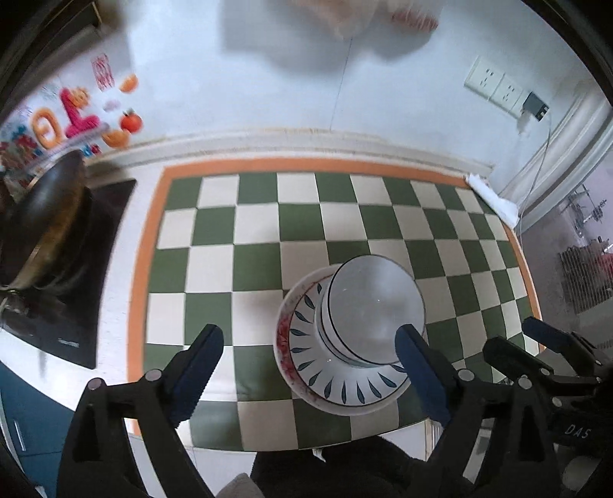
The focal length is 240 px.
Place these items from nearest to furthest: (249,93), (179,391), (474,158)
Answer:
(179,391) < (249,93) < (474,158)

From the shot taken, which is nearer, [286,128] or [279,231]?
[279,231]

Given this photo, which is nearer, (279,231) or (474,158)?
(279,231)

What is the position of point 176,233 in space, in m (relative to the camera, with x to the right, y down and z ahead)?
(-0.228, -0.044, 0.361)

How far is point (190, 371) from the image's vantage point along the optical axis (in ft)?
0.258

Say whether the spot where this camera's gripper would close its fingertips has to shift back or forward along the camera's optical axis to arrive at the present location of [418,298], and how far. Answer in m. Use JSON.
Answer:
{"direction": "forward", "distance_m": 0.099}

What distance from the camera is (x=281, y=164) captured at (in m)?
0.454

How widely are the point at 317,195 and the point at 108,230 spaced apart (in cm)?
42.6

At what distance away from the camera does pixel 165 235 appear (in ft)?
1.171

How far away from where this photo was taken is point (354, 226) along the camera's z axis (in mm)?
407

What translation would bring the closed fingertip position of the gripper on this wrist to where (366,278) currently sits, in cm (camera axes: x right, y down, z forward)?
(6.0, -1.5, 10.7)

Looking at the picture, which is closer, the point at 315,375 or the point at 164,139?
the point at 315,375

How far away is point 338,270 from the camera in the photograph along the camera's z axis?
8.63 inches

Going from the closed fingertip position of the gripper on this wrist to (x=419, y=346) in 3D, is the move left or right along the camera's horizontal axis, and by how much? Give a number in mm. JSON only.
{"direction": "right", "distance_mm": 49}

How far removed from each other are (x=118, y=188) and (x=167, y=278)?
287 mm

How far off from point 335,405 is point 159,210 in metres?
0.434

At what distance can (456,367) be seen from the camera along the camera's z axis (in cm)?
31.5

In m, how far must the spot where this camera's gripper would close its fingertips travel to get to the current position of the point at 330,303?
0.080

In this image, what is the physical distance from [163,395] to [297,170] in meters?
0.452

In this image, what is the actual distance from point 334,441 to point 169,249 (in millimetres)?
391

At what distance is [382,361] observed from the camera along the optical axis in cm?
18.9

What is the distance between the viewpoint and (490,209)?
0.499m

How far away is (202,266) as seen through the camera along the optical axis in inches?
13.48

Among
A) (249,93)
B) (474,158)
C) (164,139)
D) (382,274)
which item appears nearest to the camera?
(382,274)

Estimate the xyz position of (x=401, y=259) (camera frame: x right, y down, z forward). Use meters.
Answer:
(0.162, 0.001, 0.389)

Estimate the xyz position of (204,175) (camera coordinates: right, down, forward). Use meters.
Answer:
(-0.210, -0.168, 0.422)

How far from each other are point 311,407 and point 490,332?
0.368 meters
